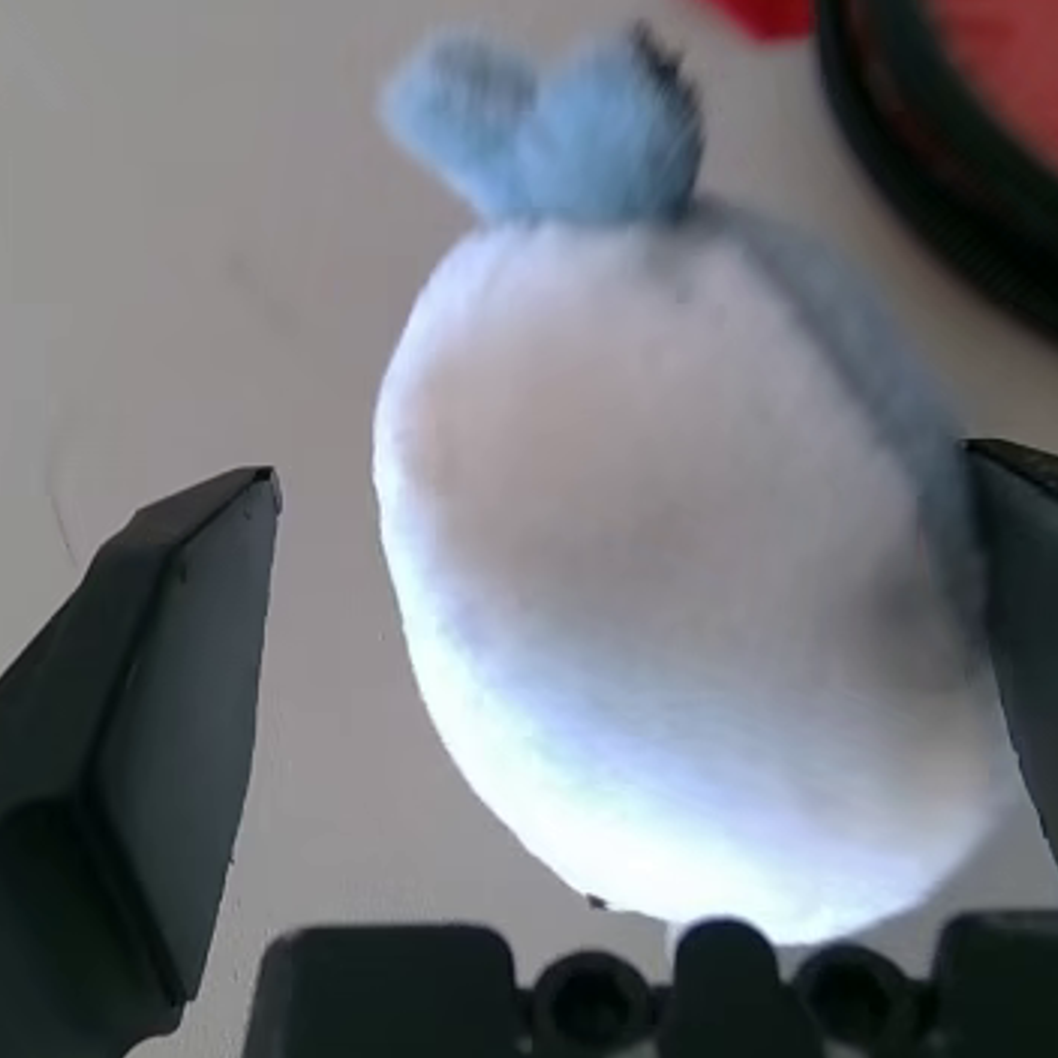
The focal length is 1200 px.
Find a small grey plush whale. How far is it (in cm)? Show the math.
Location: (674, 506)
Opposite edges: (384, 523), (961, 444)
Size in the image = sqrt((961 - 384)^2 + (523 - 444)^2) = 582 px
True size ≈ 6.3 cm
Distance = focal length * true size / size in the image = 1200 * 6.3 / 582 = 13.0 cm
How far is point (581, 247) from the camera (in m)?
0.140
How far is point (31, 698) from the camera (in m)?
0.083
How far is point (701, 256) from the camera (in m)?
0.137
